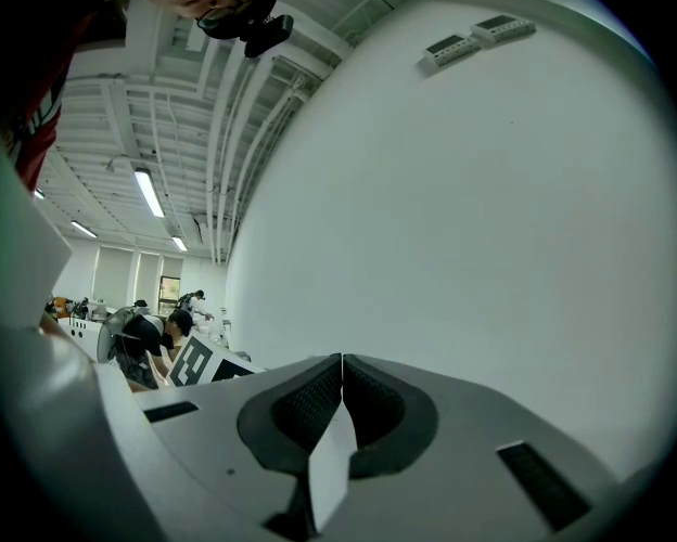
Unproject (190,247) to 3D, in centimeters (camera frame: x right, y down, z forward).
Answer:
(-440.2, -69.8, 389.0)

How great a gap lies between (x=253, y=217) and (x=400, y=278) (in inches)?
59.06

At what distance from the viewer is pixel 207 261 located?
15.233ft

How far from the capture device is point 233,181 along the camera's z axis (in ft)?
6.11

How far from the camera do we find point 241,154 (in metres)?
1.49

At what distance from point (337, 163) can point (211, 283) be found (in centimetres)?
595.9

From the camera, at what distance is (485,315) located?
106mm

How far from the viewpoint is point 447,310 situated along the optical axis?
0.434ft

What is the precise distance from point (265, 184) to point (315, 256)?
44.62 inches

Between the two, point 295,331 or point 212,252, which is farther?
point 212,252

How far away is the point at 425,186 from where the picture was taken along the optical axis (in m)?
0.16

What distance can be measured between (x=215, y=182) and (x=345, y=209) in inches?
88.76

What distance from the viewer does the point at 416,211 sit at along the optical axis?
0.560 feet

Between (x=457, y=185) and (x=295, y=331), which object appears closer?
(x=457, y=185)

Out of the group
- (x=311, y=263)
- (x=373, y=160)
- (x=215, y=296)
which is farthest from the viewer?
(x=215, y=296)

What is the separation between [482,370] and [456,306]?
6.1cm

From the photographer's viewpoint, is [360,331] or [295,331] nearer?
[360,331]

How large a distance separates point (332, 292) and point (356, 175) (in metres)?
0.21

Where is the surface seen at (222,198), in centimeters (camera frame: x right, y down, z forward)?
(-146.7, -91.6, 173.7)

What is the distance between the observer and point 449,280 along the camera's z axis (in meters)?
0.14

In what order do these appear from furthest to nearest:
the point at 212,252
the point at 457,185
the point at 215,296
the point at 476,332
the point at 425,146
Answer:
the point at 215,296 > the point at 212,252 > the point at 425,146 > the point at 457,185 > the point at 476,332

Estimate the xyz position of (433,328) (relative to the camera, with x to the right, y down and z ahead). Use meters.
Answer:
(0.091, 0.056, 0.139)

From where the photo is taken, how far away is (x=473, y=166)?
0.12 meters
